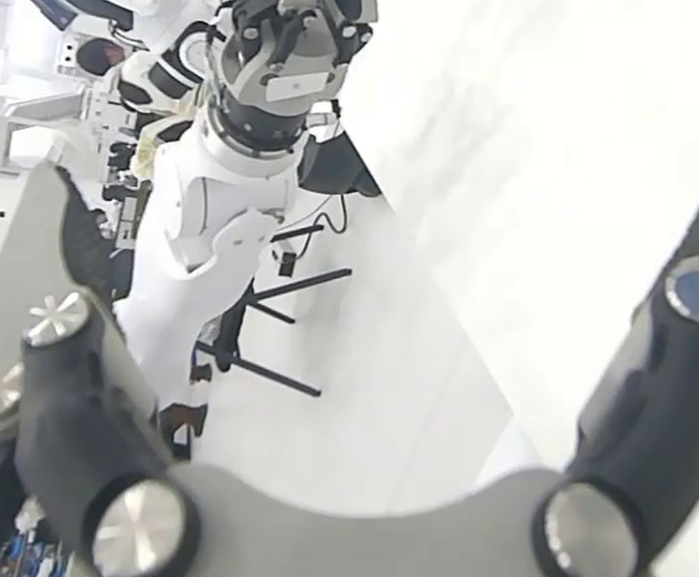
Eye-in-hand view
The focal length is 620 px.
depth to the spot at pixel (73, 495): 2.9in
deeper of the spot at pixel (669, 486) and the spot at pixel (88, 271): The spot at pixel (88, 271)
measured depth of the spot at pixel (639, 105): 10.6in
